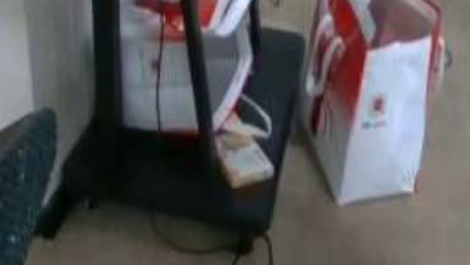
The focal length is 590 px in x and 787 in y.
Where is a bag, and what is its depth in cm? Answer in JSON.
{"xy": [376, 48], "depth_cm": 116.4}
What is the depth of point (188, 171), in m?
1.211
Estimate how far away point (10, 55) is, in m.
1.028
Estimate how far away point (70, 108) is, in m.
1.199
